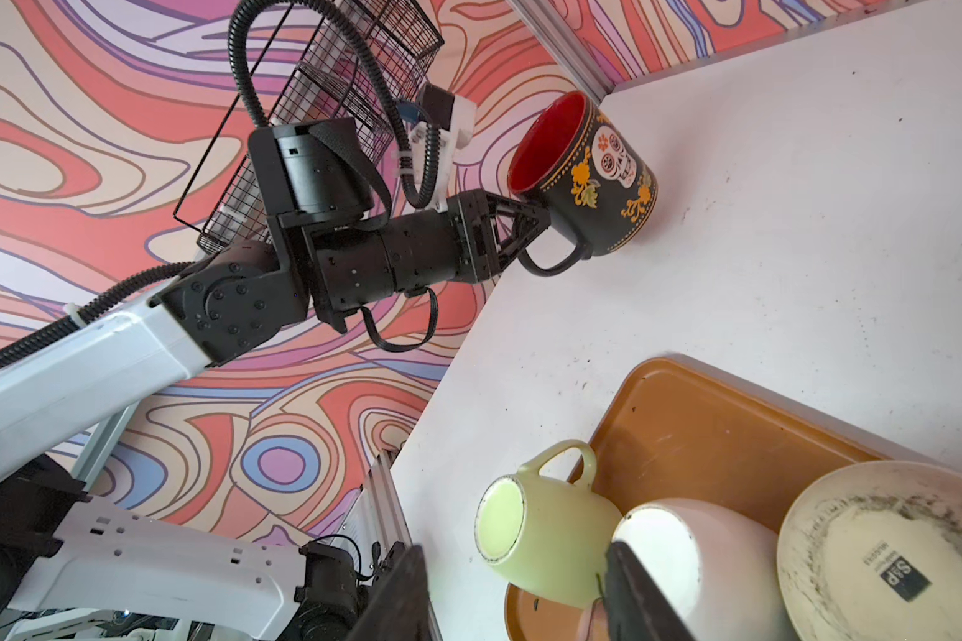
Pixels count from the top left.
### To get my fingers lined up with the mug seen at 543,521, which way and how far do I move sideways?
2.0 cm to the right.

### How far should you strafe to line up with the brown tray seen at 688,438?
13.9 cm to the right.

### How much reach is still needed along the approach axis to get level with the mug seen at 543,521?
14.8 cm.

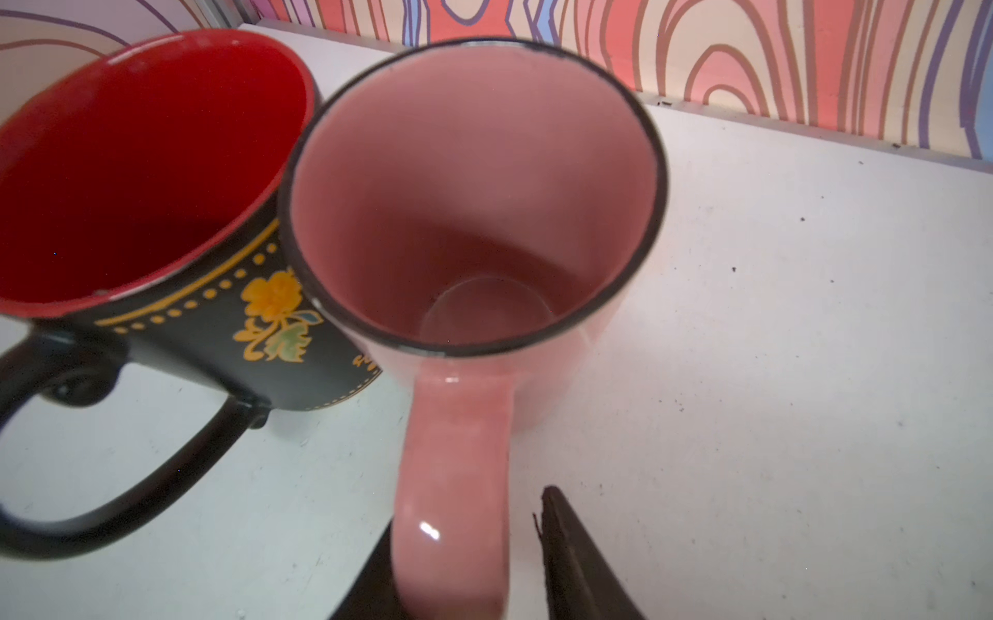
### To get my fingers lined up with the handle seen at 77,380, which way and how far do I move sideways?
10.8 cm to the left.

### How much reach is still needed along the approach axis to get level with the handle seen at 77,380?
1.1 cm.

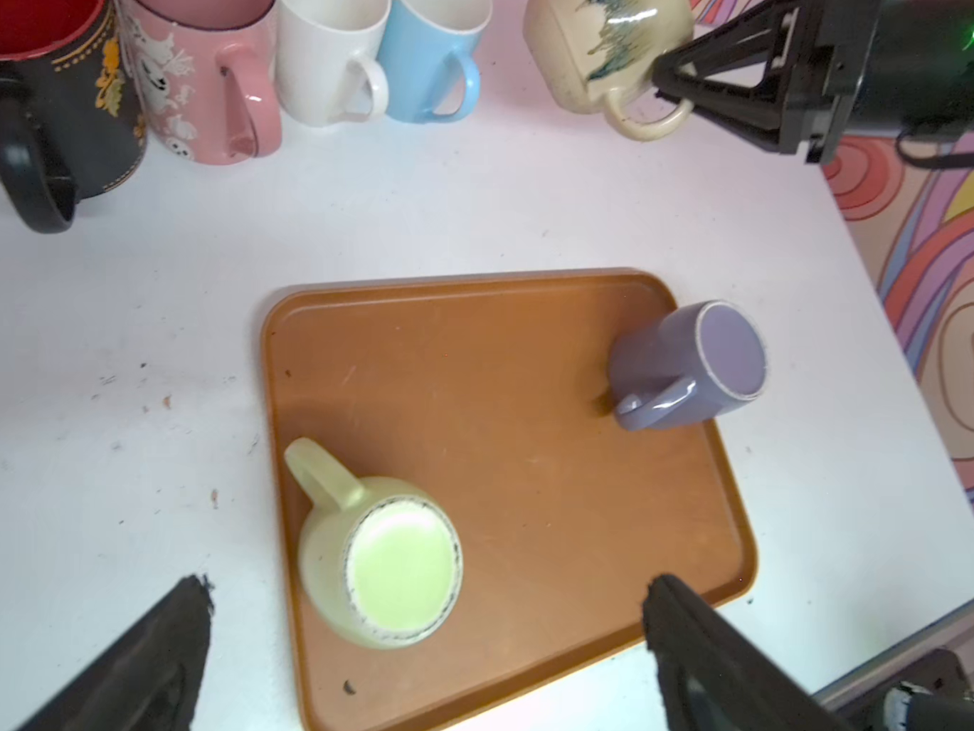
### To get my fingers lined up with the lavender mug seen at 688,368, which way and how far do I move sideways?
19.0 cm to the right.

### How much reach is still needed along the approach axis to get level with the lavender mug seen at 688,368?
23.8 cm.

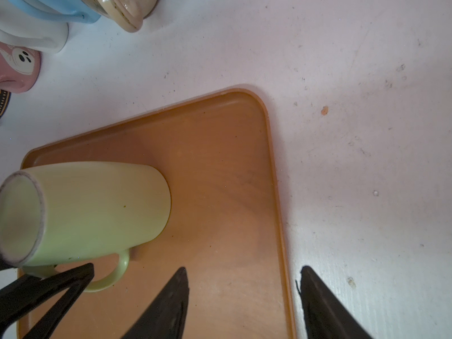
### To get my fingers lined up with the tray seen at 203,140, which way and how far do I move sideways?
4.4 cm to the left.

### How much reach is still needed along the approach axis to get level with the tray?
13.5 cm.

